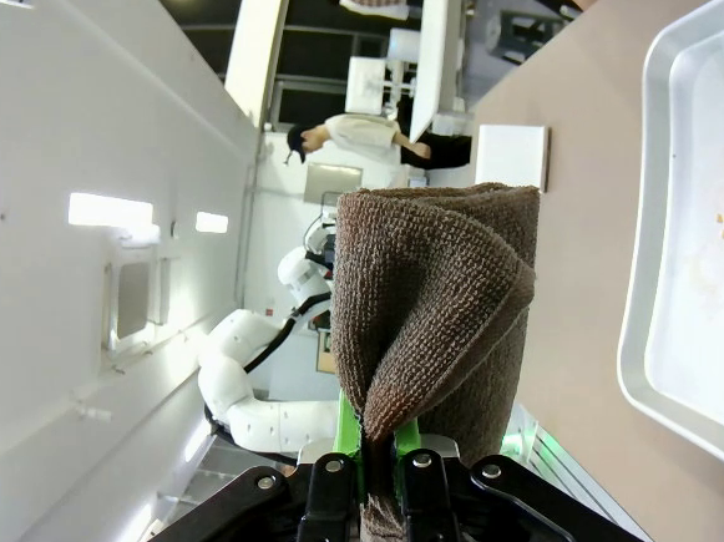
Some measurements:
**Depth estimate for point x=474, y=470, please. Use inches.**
3.8 in

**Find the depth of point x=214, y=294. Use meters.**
4.645 m

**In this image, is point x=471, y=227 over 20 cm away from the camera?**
no

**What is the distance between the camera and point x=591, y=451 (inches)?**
17.6 in

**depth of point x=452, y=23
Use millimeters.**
1721 mm

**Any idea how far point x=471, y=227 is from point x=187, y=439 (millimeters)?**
4476 mm

